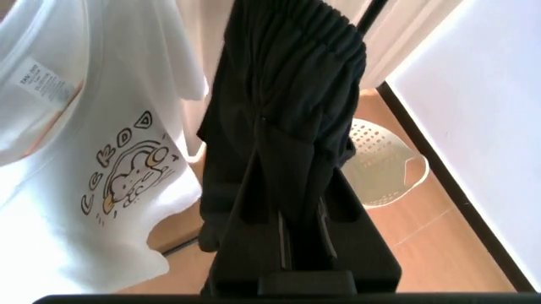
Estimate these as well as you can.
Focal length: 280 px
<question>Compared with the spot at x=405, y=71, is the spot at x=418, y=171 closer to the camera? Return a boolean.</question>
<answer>True</answer>
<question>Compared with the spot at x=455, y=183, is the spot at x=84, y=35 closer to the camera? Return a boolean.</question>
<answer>True</answer>
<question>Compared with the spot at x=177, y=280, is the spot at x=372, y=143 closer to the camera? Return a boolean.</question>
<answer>False</answer>
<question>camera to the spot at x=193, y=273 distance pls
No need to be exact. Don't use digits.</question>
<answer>One thousand one hundred three millimetres</answer>
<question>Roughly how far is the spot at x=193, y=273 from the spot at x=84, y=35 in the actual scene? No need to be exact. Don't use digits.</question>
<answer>One thousand thirty-six millimetres</answer>
